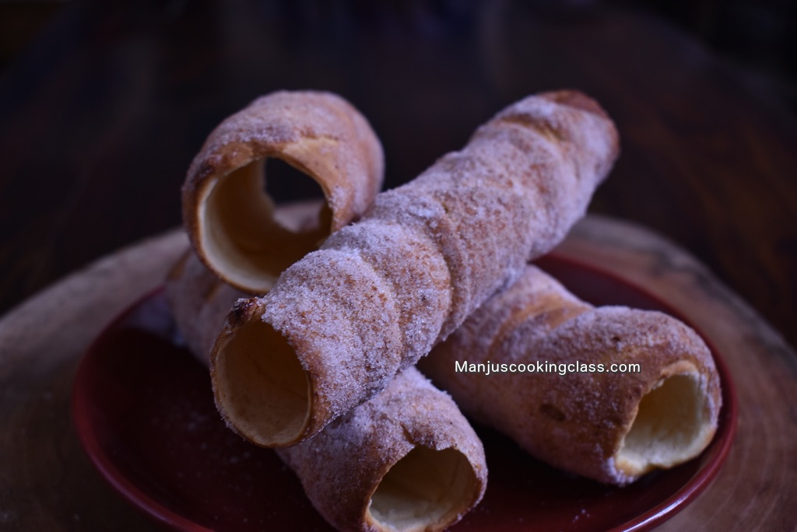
will need to grip the pastry roll at <409, 269>, how wide is it
Answer in a sentence. Answer: The width across the pastry roll at <409, 269> works out to 1.4 in.
